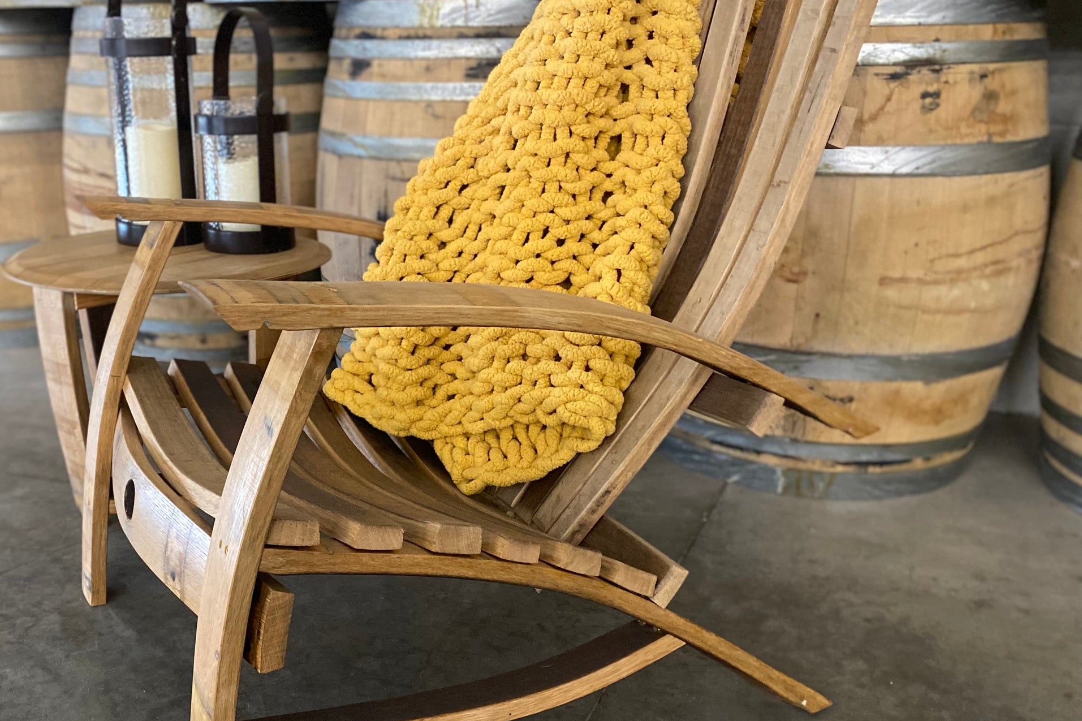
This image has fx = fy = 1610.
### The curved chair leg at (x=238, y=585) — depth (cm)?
~169.1 centimetres

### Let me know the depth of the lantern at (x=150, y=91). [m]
~2.589 metres

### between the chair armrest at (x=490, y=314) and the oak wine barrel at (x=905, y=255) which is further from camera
The oak wine barrel

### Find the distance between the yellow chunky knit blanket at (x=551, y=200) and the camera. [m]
~2.103 metres

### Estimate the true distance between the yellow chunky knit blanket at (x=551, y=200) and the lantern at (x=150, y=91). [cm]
~79.6 centimetres

